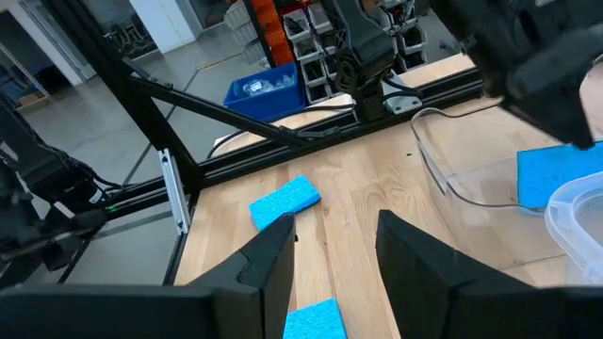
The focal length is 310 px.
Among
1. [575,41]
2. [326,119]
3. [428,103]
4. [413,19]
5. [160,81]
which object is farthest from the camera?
[413,19]

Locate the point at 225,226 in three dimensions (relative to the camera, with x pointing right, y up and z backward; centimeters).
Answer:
(-12.5, -8.7, -49.2)

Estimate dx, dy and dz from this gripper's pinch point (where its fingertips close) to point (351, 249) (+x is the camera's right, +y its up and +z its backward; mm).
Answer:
(50, -77, -269)

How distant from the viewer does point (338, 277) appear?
0.35 m

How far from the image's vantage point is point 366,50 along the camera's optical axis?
1.493 ft

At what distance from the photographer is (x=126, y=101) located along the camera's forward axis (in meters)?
0.48

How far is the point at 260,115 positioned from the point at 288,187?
1.72 m

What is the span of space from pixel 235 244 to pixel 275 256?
40.4cm

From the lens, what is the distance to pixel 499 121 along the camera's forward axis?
1.521 feet

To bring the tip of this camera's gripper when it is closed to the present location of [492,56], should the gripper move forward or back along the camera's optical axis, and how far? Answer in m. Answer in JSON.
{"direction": "forward", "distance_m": 0.173}

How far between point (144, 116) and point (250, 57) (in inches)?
89.99

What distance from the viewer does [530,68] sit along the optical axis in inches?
9.07

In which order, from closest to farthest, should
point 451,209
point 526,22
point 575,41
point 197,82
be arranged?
point 575,41
point 526,22
point 451,209
point 197,82

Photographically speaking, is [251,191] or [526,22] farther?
[251,191]

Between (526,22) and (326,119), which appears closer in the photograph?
(526,22)

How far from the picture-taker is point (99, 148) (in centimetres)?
329.4

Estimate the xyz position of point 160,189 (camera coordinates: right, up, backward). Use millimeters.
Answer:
(-290, -35, -618)

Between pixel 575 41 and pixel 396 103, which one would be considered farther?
pixel 396 103

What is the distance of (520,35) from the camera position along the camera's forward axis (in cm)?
26.9

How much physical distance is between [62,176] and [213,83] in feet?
11.23

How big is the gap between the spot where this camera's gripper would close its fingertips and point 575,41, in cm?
25.2

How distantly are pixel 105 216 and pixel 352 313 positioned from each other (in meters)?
0.55

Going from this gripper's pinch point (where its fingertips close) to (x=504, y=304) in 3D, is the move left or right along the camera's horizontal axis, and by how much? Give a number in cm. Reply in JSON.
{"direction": "right", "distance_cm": 2.0}

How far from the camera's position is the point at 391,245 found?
8.8cm

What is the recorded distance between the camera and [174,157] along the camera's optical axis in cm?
54.6

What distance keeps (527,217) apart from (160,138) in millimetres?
538

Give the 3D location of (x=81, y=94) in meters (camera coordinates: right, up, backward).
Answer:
(-3.955, 1.393, -5.372)
